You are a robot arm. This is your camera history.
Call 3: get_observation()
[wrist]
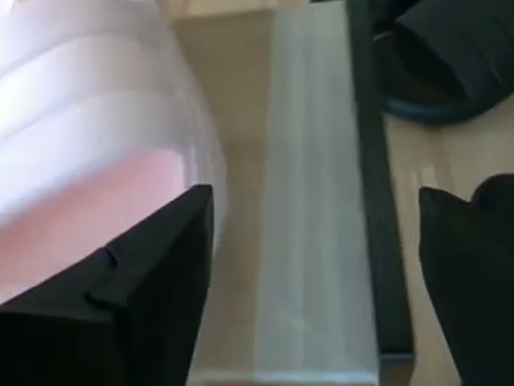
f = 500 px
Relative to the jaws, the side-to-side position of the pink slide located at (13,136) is 11.5 cm to the left.
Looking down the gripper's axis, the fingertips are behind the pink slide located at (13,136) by 8.5 cm.
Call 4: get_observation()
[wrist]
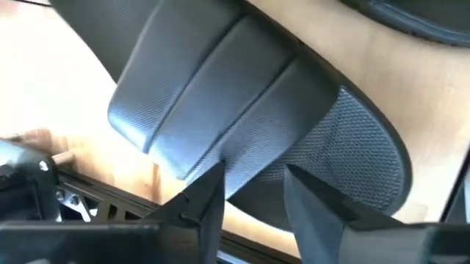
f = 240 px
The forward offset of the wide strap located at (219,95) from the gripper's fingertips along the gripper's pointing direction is 1.3 cm.
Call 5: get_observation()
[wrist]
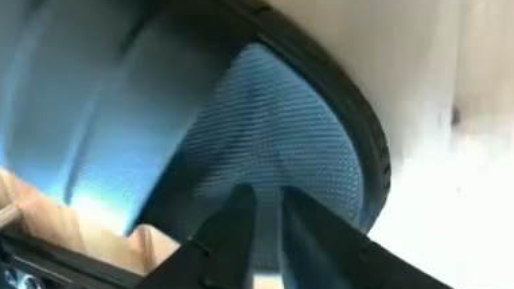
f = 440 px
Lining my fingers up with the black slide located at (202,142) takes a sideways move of 2.0 cm to the left.
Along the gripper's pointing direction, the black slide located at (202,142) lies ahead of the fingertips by 3.6 cm.
